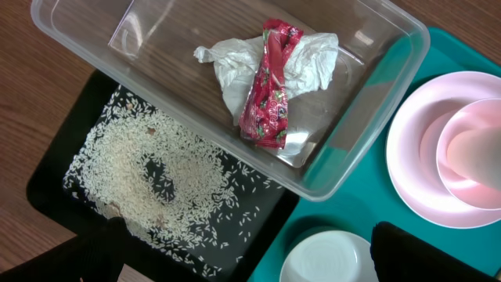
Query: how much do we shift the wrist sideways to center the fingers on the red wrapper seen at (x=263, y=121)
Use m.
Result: From here, 0.013 m right.
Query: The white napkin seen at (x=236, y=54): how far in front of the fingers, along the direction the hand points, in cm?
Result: Approx. 20.2 cm.
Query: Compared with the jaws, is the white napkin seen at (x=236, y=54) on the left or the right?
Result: Hmm, left.
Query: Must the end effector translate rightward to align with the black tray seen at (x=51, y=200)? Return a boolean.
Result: False
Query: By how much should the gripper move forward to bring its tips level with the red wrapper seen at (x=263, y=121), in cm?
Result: Roughly 18.0 cm.
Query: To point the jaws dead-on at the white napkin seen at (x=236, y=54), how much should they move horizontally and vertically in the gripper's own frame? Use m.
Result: You'd move 0.016 m left and 0.038 m up.
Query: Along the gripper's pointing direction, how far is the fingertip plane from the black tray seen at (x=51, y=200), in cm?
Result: I'd say 17.7 cm.
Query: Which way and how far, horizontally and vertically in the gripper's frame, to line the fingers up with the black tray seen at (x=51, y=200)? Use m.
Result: Go 0.249 m left and 0.131 m down.
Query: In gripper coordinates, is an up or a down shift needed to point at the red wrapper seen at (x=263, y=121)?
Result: Move down.
